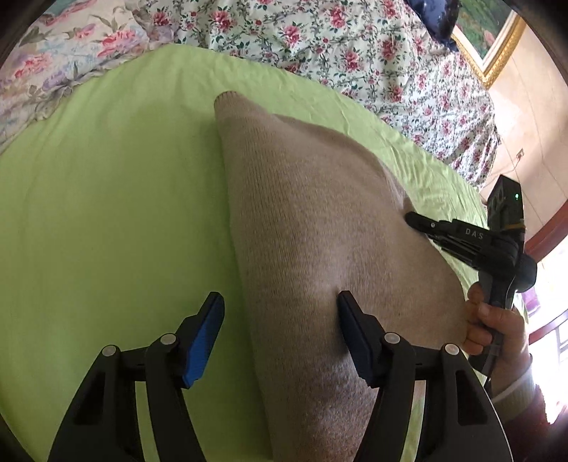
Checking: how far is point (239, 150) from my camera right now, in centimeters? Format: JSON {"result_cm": 13.5}
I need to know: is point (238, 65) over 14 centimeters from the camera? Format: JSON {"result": true}
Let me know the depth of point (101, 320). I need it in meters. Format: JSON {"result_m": 0.093}
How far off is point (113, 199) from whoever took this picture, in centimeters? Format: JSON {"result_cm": 13.5}
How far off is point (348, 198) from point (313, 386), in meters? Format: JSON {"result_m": 0.115}
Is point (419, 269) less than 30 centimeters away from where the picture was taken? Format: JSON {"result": true}
